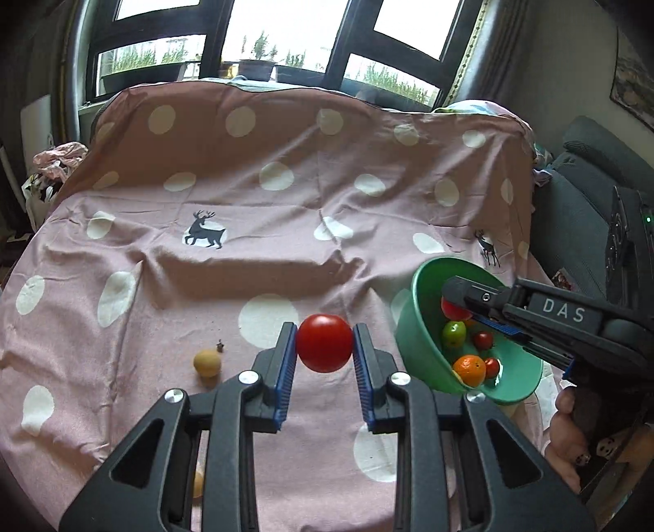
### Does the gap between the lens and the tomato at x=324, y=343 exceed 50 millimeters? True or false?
True.

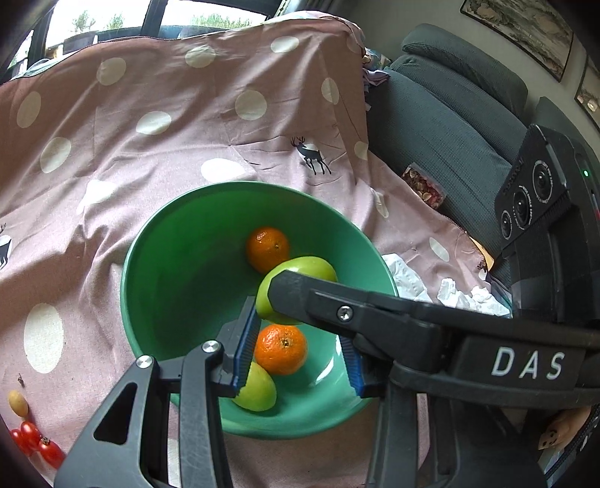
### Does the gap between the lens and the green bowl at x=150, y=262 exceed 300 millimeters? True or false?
False.

